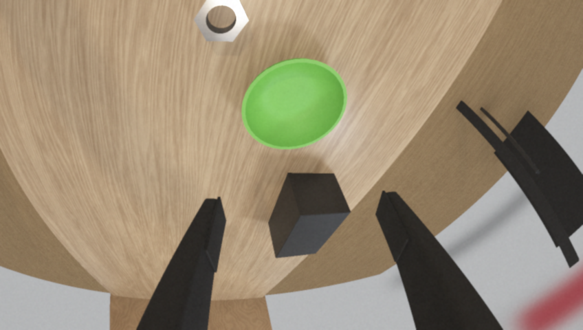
* **farther from lens, the bowl @ [293, 103] or the nut @ [223, 31]:** The bowl.
* **depth reading for the box @ [306, 213]:** 254 mm.
* **the spot at pixel [80, 258] depth estimate:** 352 mm.
* **the spot at pixel [157, 105] camera depth:** 183 mm.
* **closest to lens, the spot at pixel [240, 328] or the spot at pixel [296, 203]:** The spot at pixel [296, 203].
